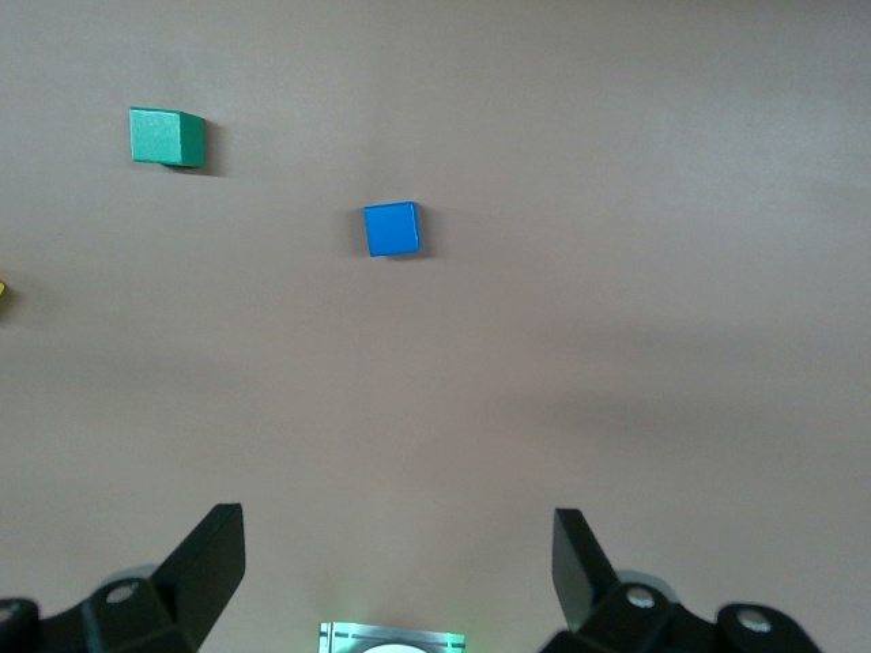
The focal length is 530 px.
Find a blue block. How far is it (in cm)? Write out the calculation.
Position in the image: (391, 223)
Edges: (389, 204), (395, 255)
Span in pixels = √((395 − 389)² + (255 − 204)²) = 51 px
Real span ≈ 5.0 cm
Depth = focal length × real span ÷ span in pixels = 530 × 5.0 ÷ 51 = 52.0 cm
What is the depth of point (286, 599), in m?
0.688
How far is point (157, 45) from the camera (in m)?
0.524
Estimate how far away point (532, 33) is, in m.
0.520
